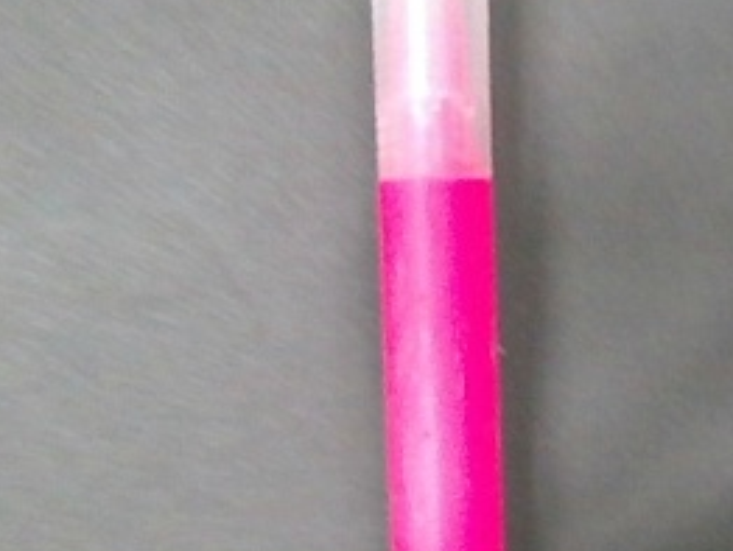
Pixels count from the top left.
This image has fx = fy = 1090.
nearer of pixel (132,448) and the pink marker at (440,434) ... pink marker at (440,434)
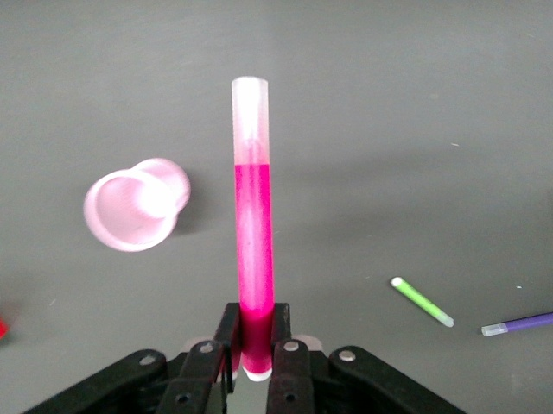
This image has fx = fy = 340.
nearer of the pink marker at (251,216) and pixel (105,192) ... pink marker at (251,216)
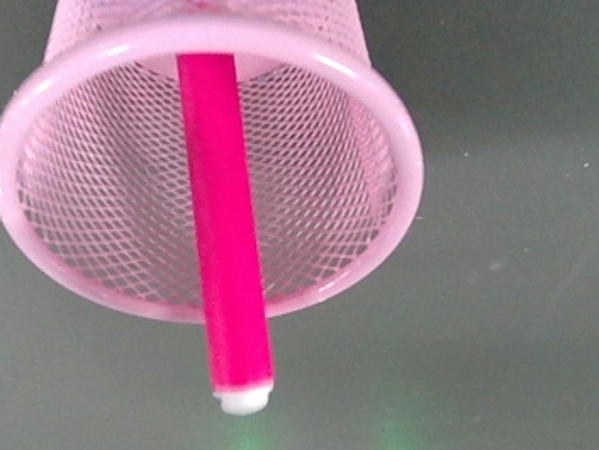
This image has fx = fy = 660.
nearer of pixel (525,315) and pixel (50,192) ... pixel (50,192)
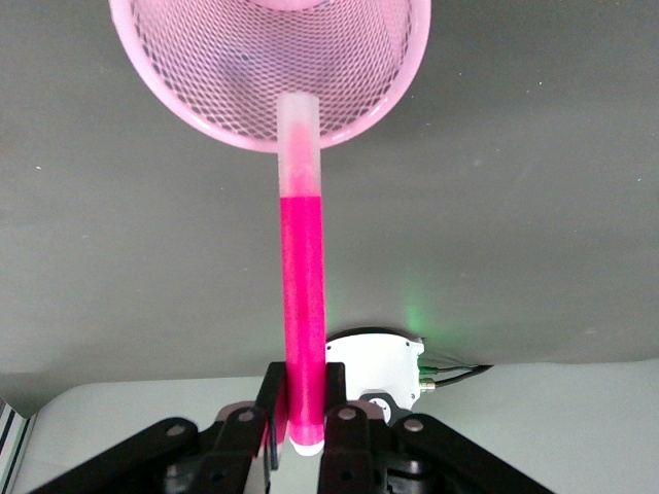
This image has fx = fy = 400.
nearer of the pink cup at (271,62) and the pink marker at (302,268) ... pink marker
